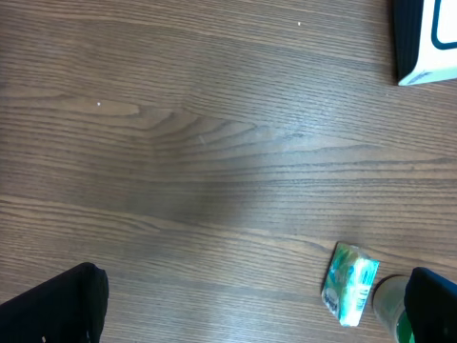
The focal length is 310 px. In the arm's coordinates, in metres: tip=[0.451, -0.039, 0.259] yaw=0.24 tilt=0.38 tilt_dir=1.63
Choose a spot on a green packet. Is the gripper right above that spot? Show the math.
Green packet: at (351, 272)
Spot straight below the gripper: (234, 183)
Offset right in the picture ≈ 0.124 m
Offset up in the picture ≈ -0.088 m
Picture right, in the arm's axes = (cos(yaw), sin(yaw)) = (cos(0.24), sin(0.24)) = (0.971, 0.238)
Picture up, in the arm's axes = (-sin(yaw), cos(yaw)) = (-0.238, 0.971)
Move = offset right × picture right + offset up × picture up = 0.124 × (0.971, 0.238) + (-0.088) × (-0.238, 0.971) = (0.141, -0.056) m
Target = tip + move = (0.451, -0.039) + (0.141, -0.056) = (0.592, -0.095) m
Distance to move = √(0.141² + (-0.056)²) = 0.152 m
Lined up (within 0.02 m)? 0.152 ≥ 0.02, so no
